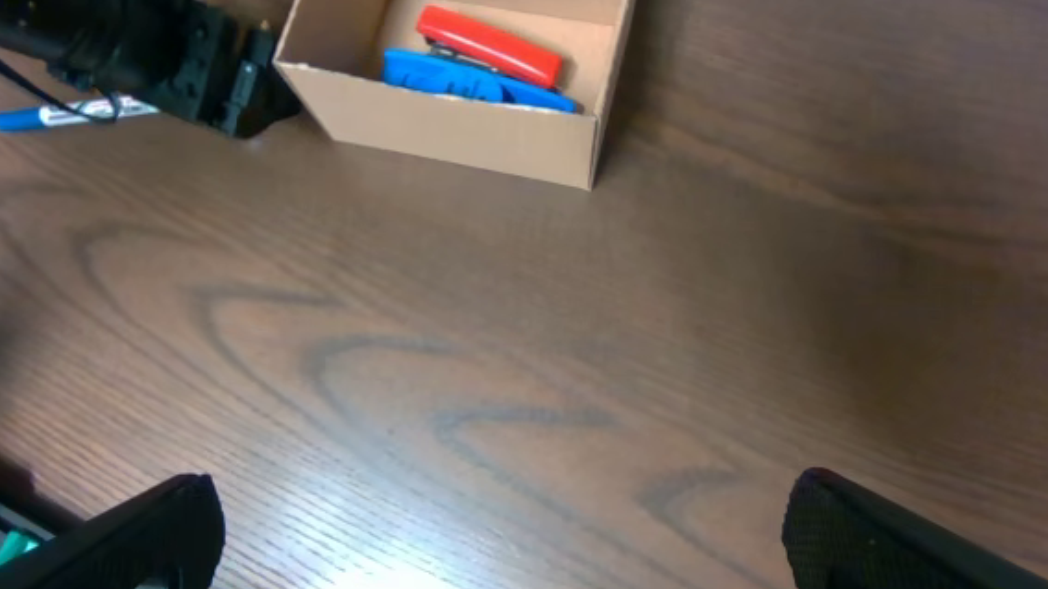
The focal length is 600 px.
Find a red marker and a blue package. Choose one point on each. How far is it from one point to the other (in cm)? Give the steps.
Red marker: pixel (451, 30), depth ≈ 40.1 cm
Blue package: pixel (418, 71), depth ≈ 41.0 cm
Offset across the image ≈ 3.4 cm
Depth offset = 41.0 − 40.1 = 0.9 cm
Total distance = √(offset across the image² + depth offset²) = √(3.4² + 0.9²) = 3.5 cm
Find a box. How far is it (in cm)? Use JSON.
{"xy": [562, 6], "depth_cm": 42.6}
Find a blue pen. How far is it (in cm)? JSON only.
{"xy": [41, 117], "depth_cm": 45.1}
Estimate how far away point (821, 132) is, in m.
0.405
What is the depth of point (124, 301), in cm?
42.6
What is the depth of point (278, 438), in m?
0.393
